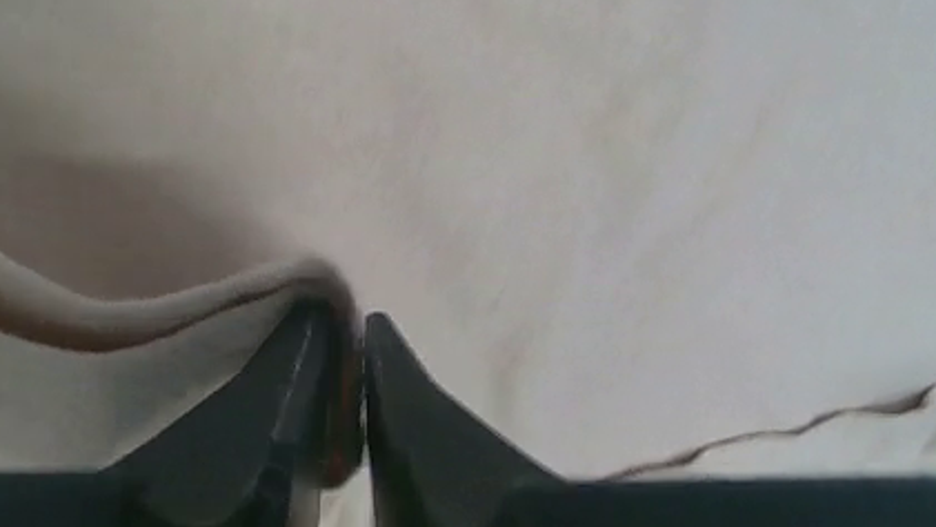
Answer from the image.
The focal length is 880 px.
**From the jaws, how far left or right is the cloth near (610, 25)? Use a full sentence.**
To line the gripper up with the cloth near (610, 25), it needs to move 60 mm to the right.

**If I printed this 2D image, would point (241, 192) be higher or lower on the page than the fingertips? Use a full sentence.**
Point (241, 192) is higher in the 2D image.

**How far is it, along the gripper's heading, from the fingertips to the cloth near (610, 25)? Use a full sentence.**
The along-axis distance from the fingertips to the cloth near (610, 25) works out to 78 mm.

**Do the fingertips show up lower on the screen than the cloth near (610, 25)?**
Yes.

